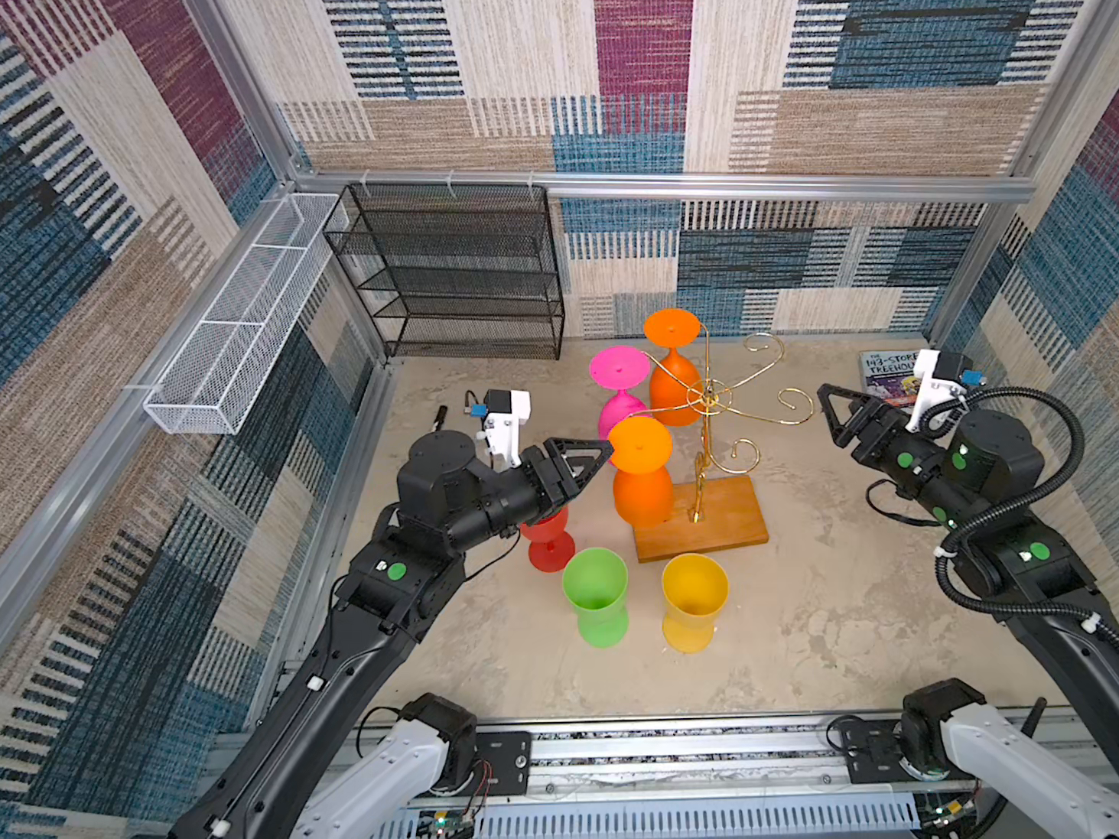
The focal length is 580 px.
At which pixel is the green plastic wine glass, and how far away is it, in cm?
(596, 580), 79.3 cm
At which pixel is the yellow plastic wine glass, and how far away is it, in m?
(695, 586), 0.792 m
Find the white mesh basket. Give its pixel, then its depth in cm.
(213, 378), 72.0 cm
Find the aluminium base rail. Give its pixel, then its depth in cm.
(757, 779), 74.1 cm
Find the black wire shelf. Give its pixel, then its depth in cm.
(444, 271), 112.5 cm
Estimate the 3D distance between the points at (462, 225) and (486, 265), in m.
0.099
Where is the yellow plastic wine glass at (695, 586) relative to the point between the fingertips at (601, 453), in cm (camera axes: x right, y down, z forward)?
12.1, 19.3, 12.3
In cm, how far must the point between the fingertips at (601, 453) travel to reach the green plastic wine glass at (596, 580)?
22.3
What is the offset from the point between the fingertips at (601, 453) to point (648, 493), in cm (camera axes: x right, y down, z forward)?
5.5, 5.8, 7.1
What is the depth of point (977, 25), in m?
0.810
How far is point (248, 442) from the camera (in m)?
0.848
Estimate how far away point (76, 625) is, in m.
0.587
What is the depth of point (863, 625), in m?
0.863
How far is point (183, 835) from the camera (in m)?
0.385
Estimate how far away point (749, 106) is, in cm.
89.4
